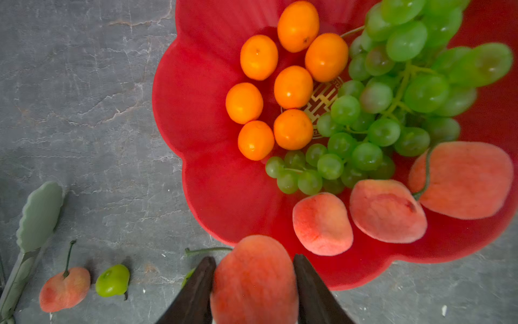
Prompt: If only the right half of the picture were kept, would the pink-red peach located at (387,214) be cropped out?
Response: No

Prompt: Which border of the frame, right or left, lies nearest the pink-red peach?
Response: Right

